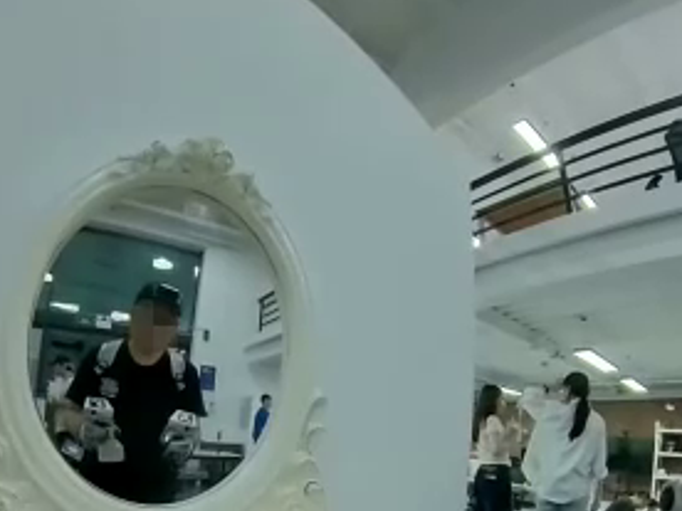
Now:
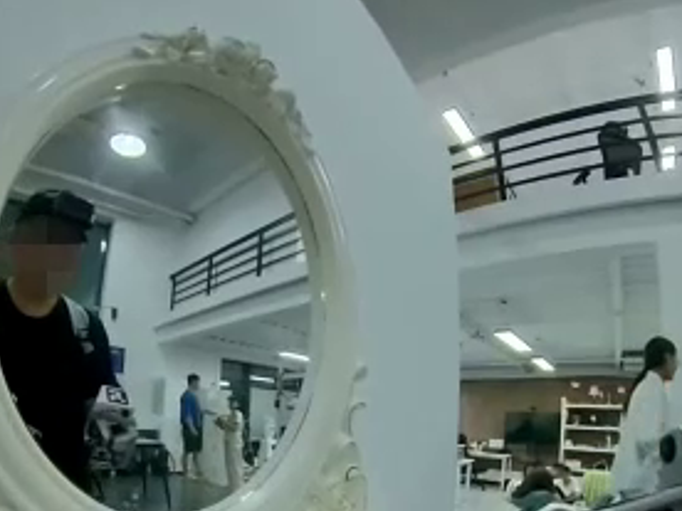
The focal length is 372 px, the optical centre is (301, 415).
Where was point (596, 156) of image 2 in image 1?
[666, 158]
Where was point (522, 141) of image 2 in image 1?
[589, 149]
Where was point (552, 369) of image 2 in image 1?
[644, 390]
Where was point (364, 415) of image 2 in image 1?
[324, 438]
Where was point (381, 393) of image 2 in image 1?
[354, 419]
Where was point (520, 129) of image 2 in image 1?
[586, 136]
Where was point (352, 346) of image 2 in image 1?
[311, 379]
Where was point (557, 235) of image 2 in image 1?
[625, 247]
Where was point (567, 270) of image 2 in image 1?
[642, 283]
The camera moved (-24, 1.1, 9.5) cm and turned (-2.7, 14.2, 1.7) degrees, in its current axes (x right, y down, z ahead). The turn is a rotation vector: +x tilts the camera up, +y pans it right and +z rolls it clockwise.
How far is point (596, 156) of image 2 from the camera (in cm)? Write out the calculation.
In image 1: (666, 158)
Lens distortion: too large to triangulate
Depth ≈ 238.5 cm
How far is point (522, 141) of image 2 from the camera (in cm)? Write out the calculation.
In image 1: (589, 149)
Lens distortion: too large to triangulate
Depth ≈ 272.3 cm
